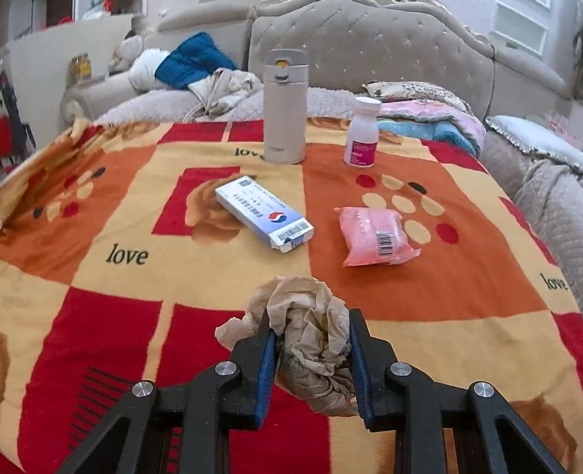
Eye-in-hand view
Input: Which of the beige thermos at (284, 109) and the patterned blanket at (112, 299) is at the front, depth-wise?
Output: patterned blanket
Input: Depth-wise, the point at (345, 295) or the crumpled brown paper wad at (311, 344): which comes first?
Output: crumpled brown paper wad at (311, 344)
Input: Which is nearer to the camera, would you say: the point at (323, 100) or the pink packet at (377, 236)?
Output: pink packet at (377, 236)
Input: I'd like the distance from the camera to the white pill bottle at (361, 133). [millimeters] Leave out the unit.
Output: 382
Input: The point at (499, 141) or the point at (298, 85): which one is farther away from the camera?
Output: point at (499, 141)
